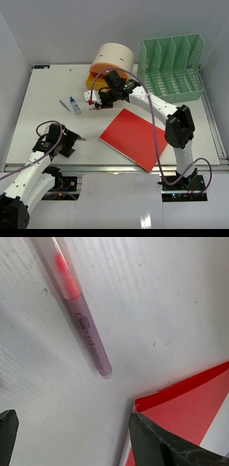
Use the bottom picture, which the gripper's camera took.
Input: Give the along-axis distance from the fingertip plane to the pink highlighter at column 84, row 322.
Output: The pink highlighter at column 84, row 322: 50 mm.
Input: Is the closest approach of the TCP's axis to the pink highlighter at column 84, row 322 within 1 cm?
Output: no
